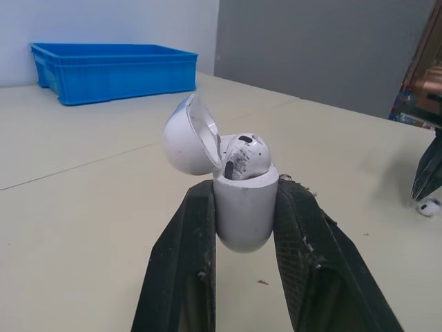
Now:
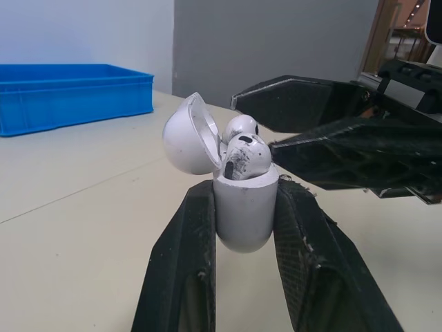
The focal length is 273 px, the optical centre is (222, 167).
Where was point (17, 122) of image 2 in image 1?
[78, 93]
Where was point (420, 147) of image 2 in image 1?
moved
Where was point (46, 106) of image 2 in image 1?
[102, 79]
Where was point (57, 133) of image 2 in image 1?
[111, 104]
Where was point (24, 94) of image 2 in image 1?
[85, 68]
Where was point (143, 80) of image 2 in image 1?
[187, 59]
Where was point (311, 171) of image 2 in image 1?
moved
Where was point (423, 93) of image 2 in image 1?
out of view
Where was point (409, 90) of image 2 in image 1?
out of view
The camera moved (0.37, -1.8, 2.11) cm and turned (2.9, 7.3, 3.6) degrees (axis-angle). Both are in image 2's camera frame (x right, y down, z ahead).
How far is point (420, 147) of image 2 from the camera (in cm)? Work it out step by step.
Same point in image 1: it moved, so can't triangulate
Estimated depth ≈ 8.6 cm
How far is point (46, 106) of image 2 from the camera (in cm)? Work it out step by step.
Same point in image 1: (102, 79)
Lens distortion: small
Corrected for the turn = (102, 79) rotated by (-2.9, -7.3, -3.6) degrees = (55, 98)
Parallax in x = 55 - 46 = 9 px, too small to triangulate
Estimated depth ≈ 45.7 cm
